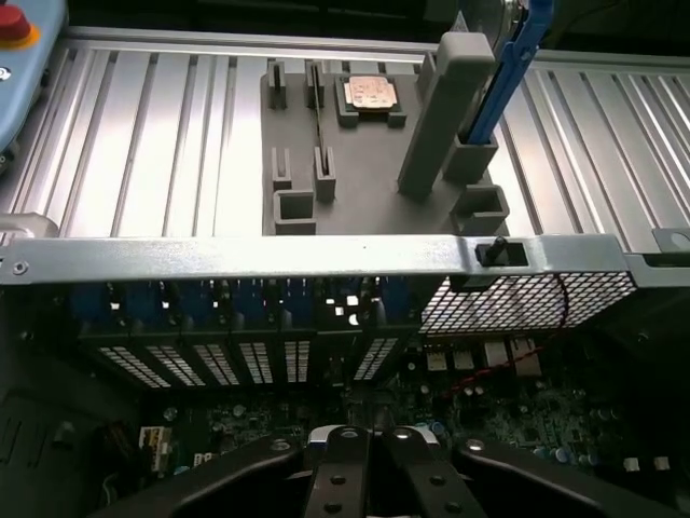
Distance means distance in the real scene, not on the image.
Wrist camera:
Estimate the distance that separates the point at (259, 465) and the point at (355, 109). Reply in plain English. The distance of the point at (259, 465) from the point at (355, 109) is about 36.9cm.
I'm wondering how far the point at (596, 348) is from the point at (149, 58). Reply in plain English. Straight-line distance, the point at (149, 58) to the point at (596, 348): 48.6cm.
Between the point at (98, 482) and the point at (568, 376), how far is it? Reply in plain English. In the real scene, the point at (568, 376) and the point at (98, 482) are separated by 29.6cm, point to point.
